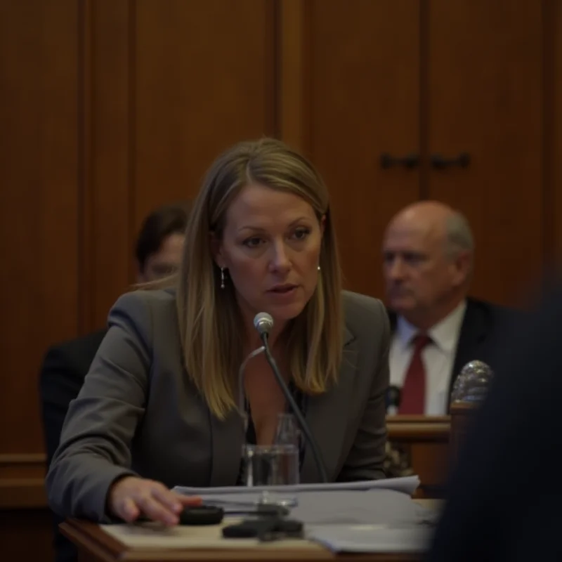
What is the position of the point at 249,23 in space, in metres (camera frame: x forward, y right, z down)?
(9.15, -0.12, -0.96)

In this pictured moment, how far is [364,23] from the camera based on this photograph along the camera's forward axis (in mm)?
9367

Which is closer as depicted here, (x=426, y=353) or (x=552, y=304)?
(x=552, y=304)

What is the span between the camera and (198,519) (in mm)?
3633

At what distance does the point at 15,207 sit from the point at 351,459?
3.73 meters

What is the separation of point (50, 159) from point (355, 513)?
5255 millimetres

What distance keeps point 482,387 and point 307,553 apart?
5.92 feet

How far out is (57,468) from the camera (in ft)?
14.3

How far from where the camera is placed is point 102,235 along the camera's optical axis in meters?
8.95

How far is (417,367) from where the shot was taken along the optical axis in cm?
912

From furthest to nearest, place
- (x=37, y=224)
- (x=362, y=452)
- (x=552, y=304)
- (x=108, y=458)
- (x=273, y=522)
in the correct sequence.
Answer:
(x=37, y=224)
(x=362, y=452)
(x=108, y=458)
(x=273, y=522)
(x=552, y=304)

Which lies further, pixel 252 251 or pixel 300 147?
pixel 300 147

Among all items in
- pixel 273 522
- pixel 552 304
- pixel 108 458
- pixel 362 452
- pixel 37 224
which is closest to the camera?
pixel 552 304

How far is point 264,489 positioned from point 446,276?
5820mm

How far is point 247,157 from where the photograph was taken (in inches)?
203

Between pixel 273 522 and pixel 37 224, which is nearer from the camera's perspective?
pixel 273 522

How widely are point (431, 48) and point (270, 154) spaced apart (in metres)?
4.42

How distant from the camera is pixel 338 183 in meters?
9.41

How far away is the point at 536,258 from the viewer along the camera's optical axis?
966 cm

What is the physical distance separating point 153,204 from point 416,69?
121 centimetres

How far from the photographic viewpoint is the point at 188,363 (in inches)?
193

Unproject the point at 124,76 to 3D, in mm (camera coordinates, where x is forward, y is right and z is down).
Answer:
(8977, -570, -747)

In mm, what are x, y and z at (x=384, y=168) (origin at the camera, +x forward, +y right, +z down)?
(9508, 401, -433)
